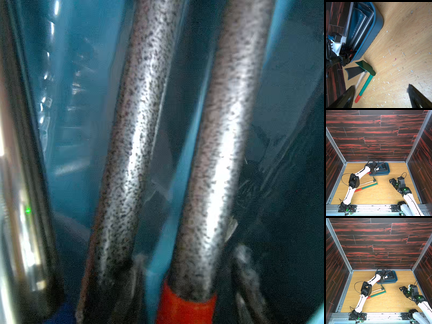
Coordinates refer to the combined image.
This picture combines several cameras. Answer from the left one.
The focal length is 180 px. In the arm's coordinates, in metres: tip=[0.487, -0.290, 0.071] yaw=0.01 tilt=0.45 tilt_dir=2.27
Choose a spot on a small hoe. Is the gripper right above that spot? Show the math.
Small hoe: at (211, 168)
Spot straight below the gripper: (199, 221)
Error right in the image ≈ 0.018 m
Error up in the image ≈ 0.052 m
Image right, in the arm's axes = (cos(yaw), sin(yaw)) = (cos(0.01), sin(0.01)) = (1.000, 0.010)
Image up, in the arm's axes = (-sin(yaw), cos(yaw)) = (-0.010, 1.000)
Move = error right × image right + error up × image up = 0.018 × (1.000, 0.010) + 0.052 × (-0.010, 1.000) = (0.017, 0.052) m
Goal = tip + move = (0.487, -0.290) + (0.017, 0.052) = (0.504, -0.238) m
Length of the move = √(0.017² + 0.052²) = 0.055 m
Lined up (within 0.02 m)? 0.055 ≥ 0.02, so no
